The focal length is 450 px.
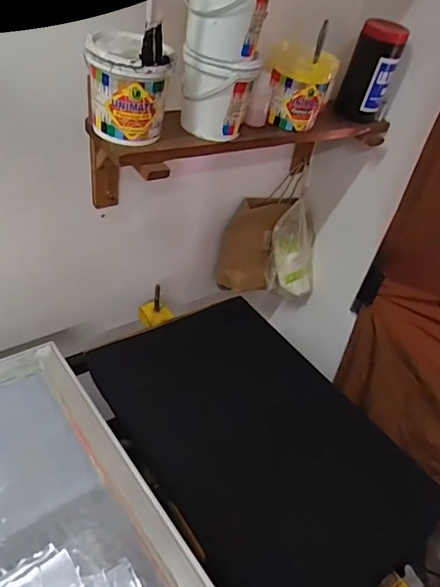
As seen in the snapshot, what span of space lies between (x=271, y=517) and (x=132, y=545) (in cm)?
45.0

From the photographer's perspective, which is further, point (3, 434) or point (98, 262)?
point (98, 262)

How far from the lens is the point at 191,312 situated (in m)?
1.054

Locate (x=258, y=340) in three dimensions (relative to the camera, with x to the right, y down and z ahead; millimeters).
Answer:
(88, 108, 1038)

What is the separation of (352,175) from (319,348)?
52.4 cm

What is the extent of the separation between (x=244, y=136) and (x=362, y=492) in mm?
713

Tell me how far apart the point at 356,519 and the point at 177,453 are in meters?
0.406

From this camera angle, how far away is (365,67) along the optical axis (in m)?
0.880

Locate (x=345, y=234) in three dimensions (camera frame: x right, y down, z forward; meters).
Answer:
(0.329, -0.154, 1.180)

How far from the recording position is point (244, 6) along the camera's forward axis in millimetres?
617

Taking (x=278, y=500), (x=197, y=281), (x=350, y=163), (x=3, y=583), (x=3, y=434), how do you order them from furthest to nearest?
(x=197, y=281)
(x=350, y=163)
(x=278, y=500)
(x=3, y=434)
(x=3, y=583)

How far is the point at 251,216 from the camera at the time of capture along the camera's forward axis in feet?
3.842

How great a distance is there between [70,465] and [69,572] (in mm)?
159

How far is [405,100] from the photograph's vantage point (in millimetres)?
911

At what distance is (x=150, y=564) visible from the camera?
0.582 m

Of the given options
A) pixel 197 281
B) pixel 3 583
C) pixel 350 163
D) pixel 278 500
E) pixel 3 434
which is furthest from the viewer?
pixel 197 281

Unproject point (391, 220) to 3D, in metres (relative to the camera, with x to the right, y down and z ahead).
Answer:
(0.389, -0.166, 1.022)

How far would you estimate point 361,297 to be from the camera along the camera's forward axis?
1.207 meters

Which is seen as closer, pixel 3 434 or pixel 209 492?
pixel 3 434

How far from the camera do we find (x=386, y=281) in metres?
1.123

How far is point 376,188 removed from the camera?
1.051 meters

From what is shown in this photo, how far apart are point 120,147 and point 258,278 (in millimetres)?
669
